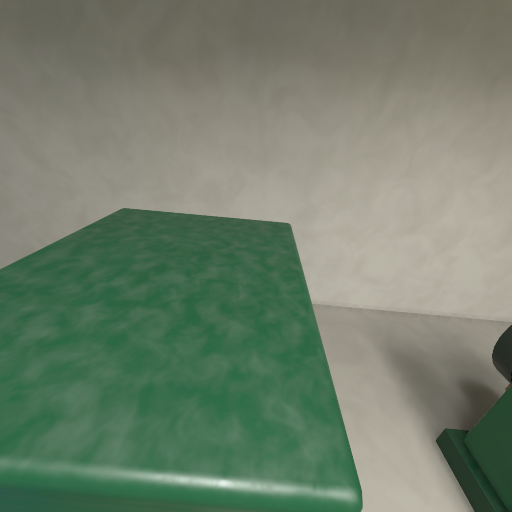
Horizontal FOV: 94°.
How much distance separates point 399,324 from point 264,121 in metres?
2.921

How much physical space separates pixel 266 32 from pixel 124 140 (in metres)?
1.672

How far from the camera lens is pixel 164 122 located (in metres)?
2.355

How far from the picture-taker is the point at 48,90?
2273mm

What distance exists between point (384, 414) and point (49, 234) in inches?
163.38

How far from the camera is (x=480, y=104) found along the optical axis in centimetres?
217.8

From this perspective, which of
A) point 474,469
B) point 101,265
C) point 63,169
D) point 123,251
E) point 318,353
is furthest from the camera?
point 63,169

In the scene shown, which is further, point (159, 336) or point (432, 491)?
point (432, 491)

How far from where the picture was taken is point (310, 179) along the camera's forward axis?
254.1 cm

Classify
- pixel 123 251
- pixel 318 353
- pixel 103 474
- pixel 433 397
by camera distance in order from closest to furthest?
pixel 103 474 → pixel 318 353 → pixel 123 251 → pixel 433 397

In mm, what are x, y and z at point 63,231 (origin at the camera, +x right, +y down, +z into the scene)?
(-2403, -306, 2948)

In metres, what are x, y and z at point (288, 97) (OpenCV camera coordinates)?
(0.305, -1.488, 2.216)

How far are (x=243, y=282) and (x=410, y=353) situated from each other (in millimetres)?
2913

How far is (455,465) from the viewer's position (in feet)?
5.460

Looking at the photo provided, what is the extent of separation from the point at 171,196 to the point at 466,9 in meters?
3.062

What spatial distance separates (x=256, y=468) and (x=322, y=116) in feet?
8.665

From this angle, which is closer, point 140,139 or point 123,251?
point 123,251

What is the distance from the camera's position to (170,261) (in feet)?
1.976

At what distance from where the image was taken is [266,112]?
2.279m

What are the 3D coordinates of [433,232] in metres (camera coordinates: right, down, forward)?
(2.067, -0.274, 2.749)

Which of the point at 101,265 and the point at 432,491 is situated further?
the point at 432,491

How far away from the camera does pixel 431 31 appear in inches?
77.43

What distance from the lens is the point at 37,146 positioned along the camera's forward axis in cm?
250.8
